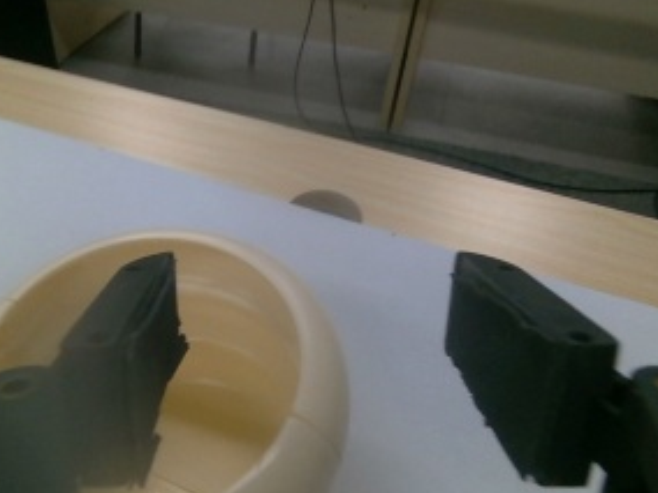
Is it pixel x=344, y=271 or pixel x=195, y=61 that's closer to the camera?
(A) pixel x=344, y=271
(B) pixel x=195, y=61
(A) pixel x=344, y=271
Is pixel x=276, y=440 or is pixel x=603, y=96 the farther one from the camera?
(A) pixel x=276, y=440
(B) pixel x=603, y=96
(B) pixel x=603, y=96
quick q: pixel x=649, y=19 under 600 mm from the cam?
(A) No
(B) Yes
(A) No
